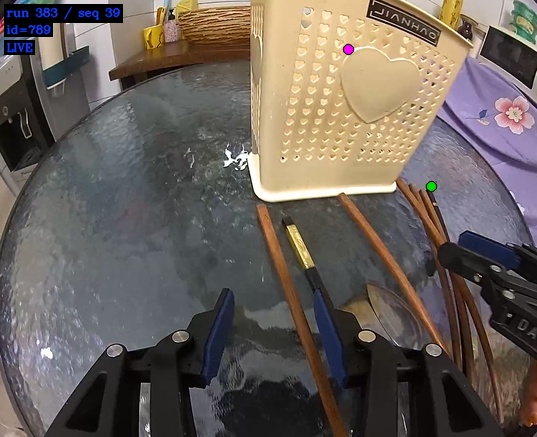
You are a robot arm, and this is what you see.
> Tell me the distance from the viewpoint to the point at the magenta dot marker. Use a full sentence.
In camera coordinates, the point at the magenta dot marker has a depth of 8.8 centimeters.
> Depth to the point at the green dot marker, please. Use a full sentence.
In this image, the depth of the point at the green dot marker is roughly 21.6 centimeters.
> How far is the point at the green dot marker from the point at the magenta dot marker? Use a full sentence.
The distance from the point at the green dot marker to the point at the magenta dot marker is 20.0 centimeters.
